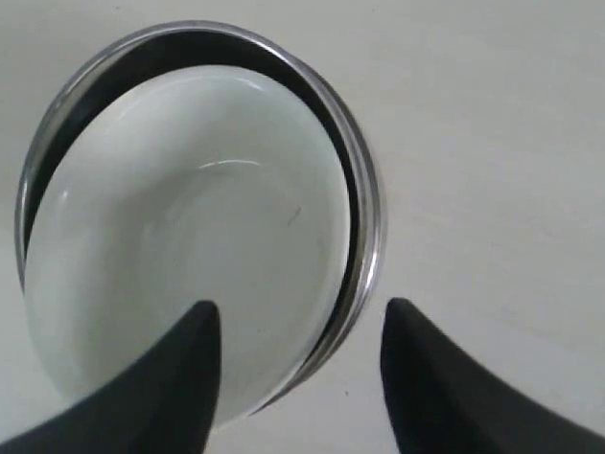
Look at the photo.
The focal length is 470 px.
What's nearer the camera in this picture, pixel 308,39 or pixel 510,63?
pixel 510,63
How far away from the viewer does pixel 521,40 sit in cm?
19.8
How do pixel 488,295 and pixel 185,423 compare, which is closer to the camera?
pixel 185,423
